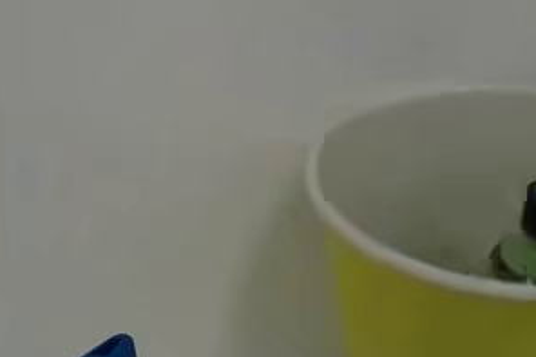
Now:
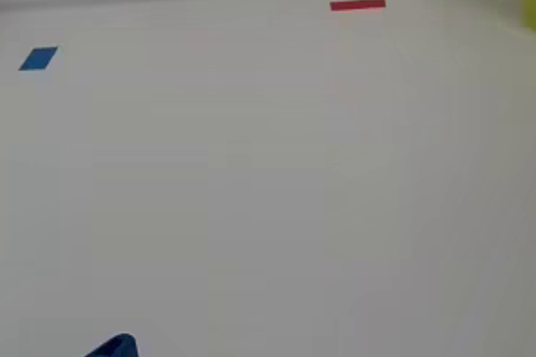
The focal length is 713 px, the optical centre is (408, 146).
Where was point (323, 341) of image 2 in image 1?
out of view
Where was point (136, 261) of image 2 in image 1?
out of view
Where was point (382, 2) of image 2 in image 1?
out of view
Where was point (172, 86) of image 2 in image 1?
out of view
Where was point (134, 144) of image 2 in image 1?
out of view
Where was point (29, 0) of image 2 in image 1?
out of view
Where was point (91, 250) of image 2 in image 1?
out of view
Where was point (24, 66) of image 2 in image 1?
out of view
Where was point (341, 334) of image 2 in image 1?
out of view
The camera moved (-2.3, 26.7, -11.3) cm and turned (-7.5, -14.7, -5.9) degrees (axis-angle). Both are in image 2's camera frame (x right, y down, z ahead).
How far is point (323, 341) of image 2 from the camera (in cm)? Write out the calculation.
Match in image 1: out of view, so can't triangulate
Estimated depth: about 29.1 cm
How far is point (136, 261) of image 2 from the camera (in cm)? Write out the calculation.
Match in image 1: out of view, so can't triangulate
Estimated depth: about 33.6 cm
